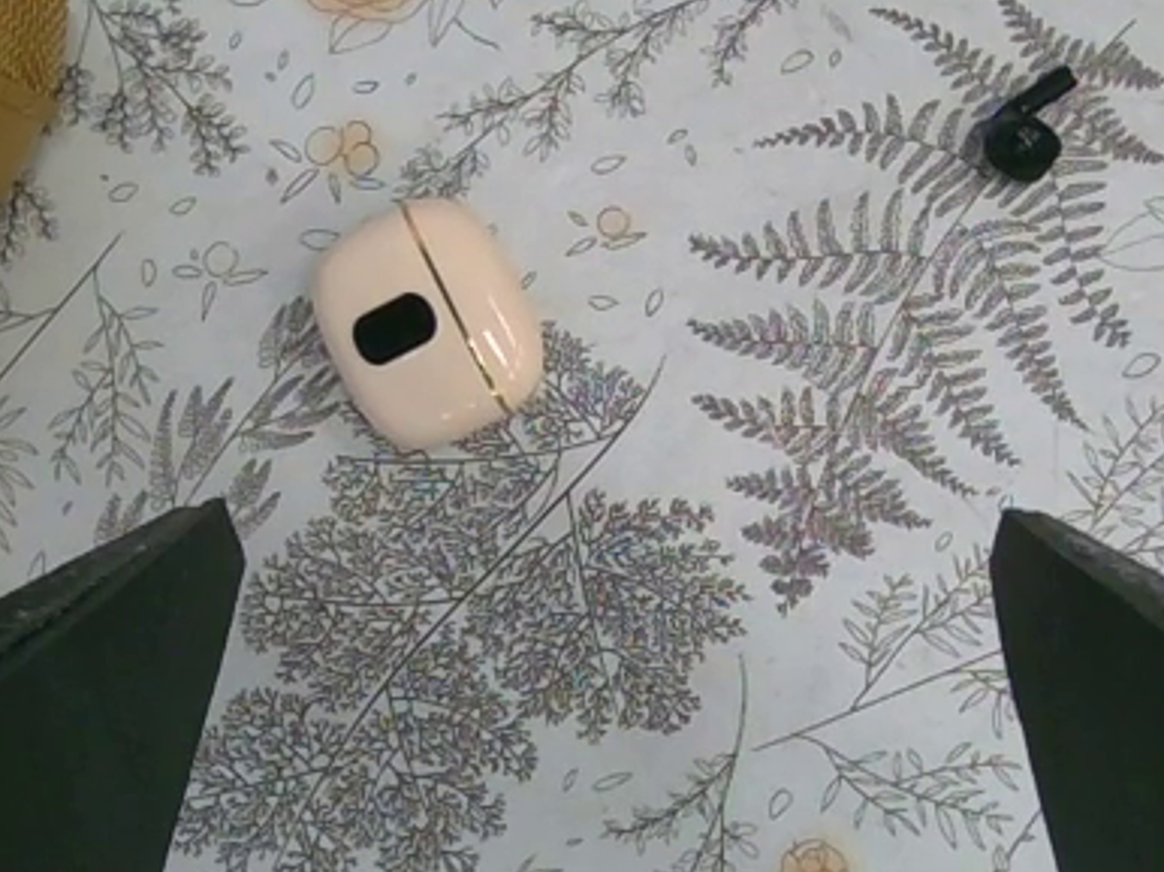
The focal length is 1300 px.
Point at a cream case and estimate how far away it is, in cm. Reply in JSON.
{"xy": [429, 327], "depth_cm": 28.4}
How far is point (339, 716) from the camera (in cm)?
30.2
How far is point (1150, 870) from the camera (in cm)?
10.5
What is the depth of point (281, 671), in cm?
30.3
